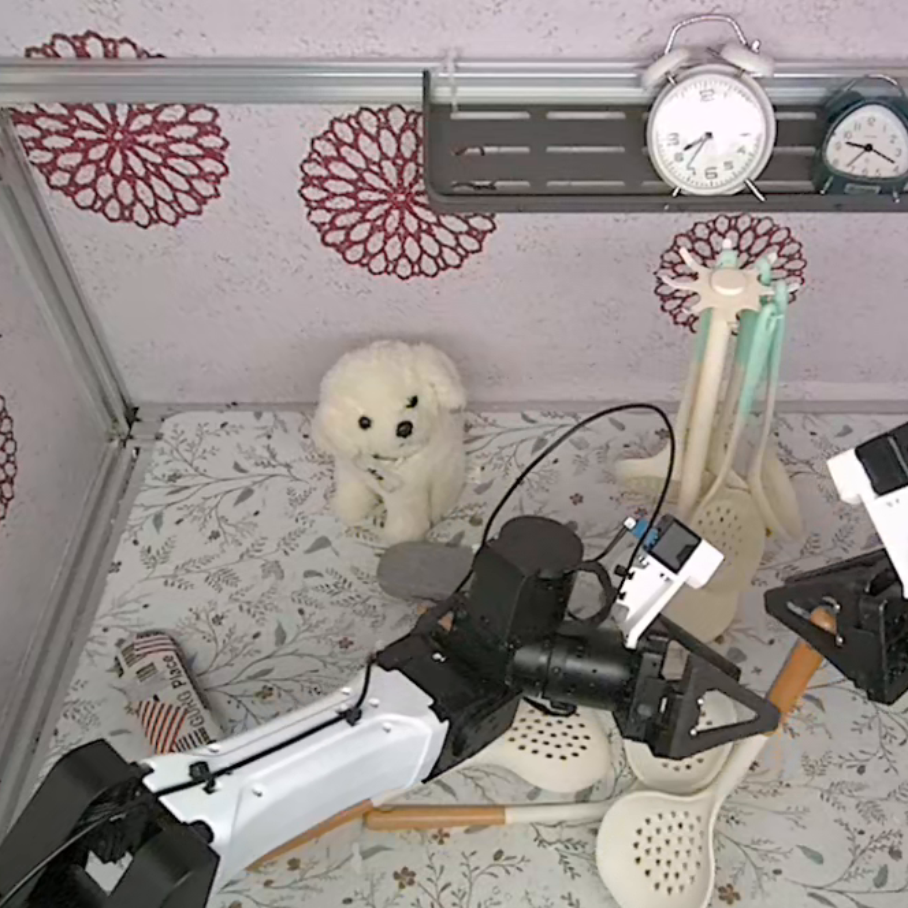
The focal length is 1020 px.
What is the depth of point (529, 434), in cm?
121.8
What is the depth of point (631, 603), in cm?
71.2
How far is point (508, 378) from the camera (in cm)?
126.1
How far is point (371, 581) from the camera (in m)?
1.07
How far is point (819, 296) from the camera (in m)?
1.17
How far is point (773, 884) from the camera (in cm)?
87.7
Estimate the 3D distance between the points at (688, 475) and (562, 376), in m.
0.38
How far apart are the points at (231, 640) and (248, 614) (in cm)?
3.2
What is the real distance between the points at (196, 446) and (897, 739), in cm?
84.3
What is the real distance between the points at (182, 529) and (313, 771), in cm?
67.2
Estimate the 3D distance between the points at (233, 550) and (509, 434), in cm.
34.2
